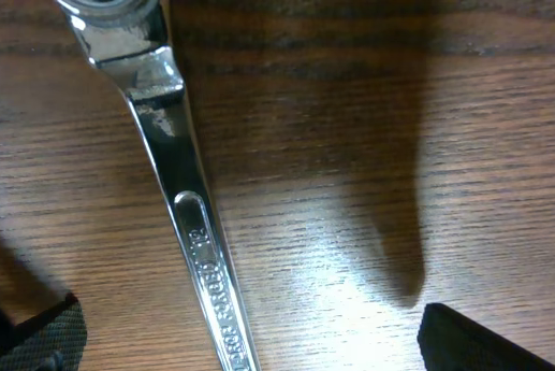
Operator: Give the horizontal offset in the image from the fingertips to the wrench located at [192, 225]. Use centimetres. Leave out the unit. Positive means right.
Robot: -1.3
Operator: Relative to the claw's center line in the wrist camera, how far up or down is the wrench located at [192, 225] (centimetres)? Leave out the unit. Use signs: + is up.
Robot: 3.0
